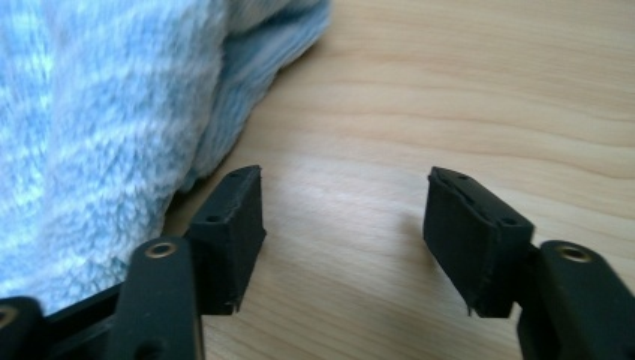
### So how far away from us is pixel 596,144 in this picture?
Somewhere near 12.3 cm.

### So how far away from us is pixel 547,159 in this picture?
Somewhere near 12.1 cm.

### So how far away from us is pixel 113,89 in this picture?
Somewhere near 8.4 cm.

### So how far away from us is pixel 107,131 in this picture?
Somewhere near 8.5 cm.

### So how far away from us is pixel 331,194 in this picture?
Somewhere near 11.6 cm.

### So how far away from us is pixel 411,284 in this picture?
Somewhere near 10.1 cm.

